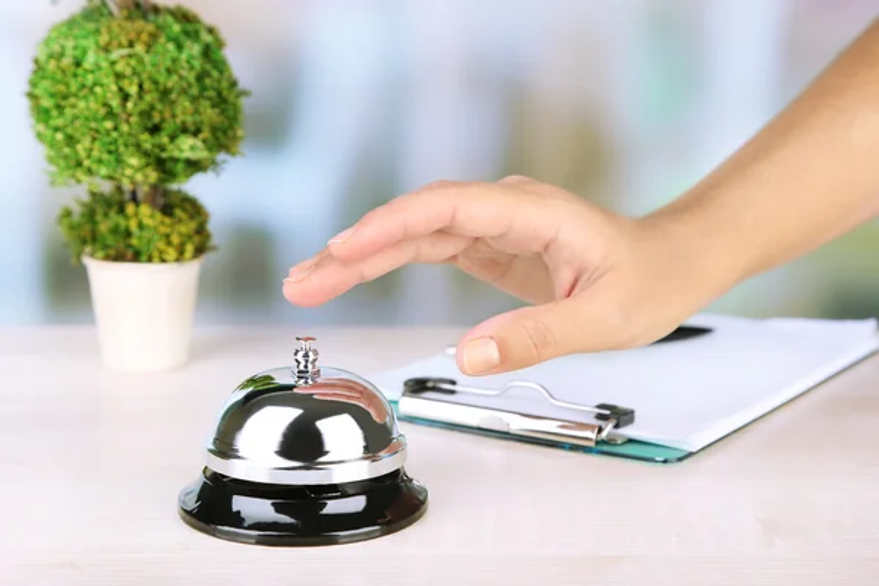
Q: Report the depth value at the white ceramic pot at x=144, y=312. Reply in plain English.
A: Relative to the camera, the white ceramic pot at x=144, y=312 sits at a depth of 39.2 inches.
Q: Report the depth value at the silver bell dome at x=303, y=460. Reply in plain English.
A: Relative to the camera, the silver bell dome at x=303, y=460 sits at a depth of 28.6 inches.
Q: Report the depth value at the black bell base at x=301, y=510. Reply in plain English.
A: Relative to the camera, the black bell base at x=301, y=510 sits at a depth of 28.4 inches.
Q: Report the depth value at the clipboard at x=526, y=425. Reply in plain English.
A: Relative to the camera, the clipboard at x=526, y=425 sits at a depth of 33.1 inches.
Q: Report the depth value at the surface at x=87, y=456. Reply in plain English.
A: Relative to the camera, the surface at x=87, y=456 sits at a depth of 32.1 inches.
Q: Report the depth value at the surface at x=270, y=2. Reply in plain English.
A: Relative to the camera, the surface at x=270, y=2 sits at a depth of 45.9 inches.
Q: From the camera, how far is the surface at x=865, y=100? Reply in plain English.
A: The camera depth at the surface at x=865, y=100 is 35.4 inches.
Q: Depth of the surface at x=772, y=223 from the viewer? Reply in plain English.
A: The surface at x=772, y=223 has a depth from the camera of 34.9 inches.
